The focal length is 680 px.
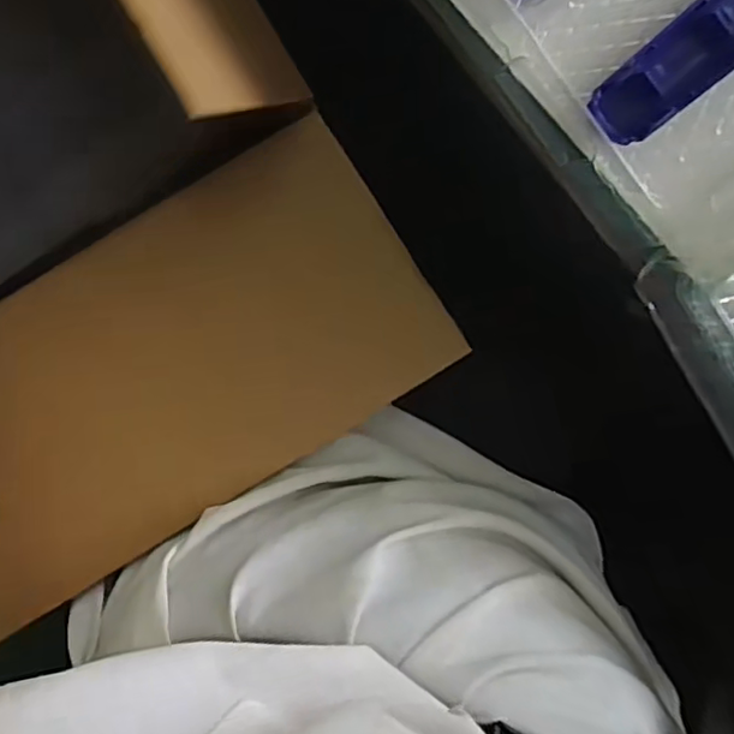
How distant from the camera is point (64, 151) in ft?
1.972

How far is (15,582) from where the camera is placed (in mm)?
448

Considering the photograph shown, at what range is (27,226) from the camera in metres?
0.601

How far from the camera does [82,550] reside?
0.474 m

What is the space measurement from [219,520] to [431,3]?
0.970 ft

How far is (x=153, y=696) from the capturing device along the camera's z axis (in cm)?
25.6

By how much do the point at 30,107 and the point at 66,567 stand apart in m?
0.411

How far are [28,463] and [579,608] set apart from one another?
35.6cm

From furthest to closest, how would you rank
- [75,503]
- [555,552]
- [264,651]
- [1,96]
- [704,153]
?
[1,96], [75,503], [555,552], [704,153], [264,651]

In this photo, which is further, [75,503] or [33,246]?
[33,246]

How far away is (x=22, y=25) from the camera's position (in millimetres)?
541

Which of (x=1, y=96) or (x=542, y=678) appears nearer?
(x=542, y=678)

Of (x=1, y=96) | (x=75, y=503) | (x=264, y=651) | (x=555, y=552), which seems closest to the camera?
(x=264, y=651)

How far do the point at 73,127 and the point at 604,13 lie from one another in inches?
19.29

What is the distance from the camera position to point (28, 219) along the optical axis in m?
0.600

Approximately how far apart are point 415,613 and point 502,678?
43mm

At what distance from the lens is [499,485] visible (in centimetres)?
44.6

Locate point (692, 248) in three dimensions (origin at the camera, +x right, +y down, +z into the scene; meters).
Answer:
(0.148, -0.059, 0.339)

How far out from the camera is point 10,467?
0.457m

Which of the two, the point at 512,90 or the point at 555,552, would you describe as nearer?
the point at 512,90

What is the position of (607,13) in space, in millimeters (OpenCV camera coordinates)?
(113, -171, 322)

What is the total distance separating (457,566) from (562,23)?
271 millimetres

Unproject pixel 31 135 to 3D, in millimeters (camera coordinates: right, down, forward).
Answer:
(-323, -221, 582)
